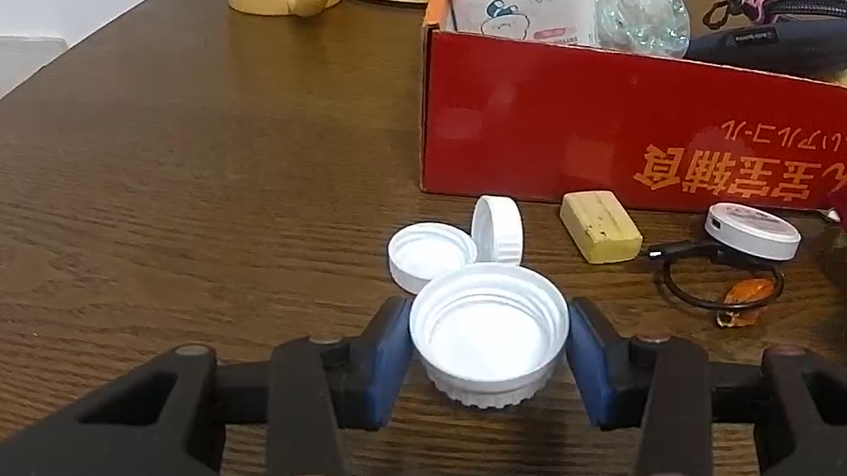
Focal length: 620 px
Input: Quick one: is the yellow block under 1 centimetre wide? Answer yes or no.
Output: No.
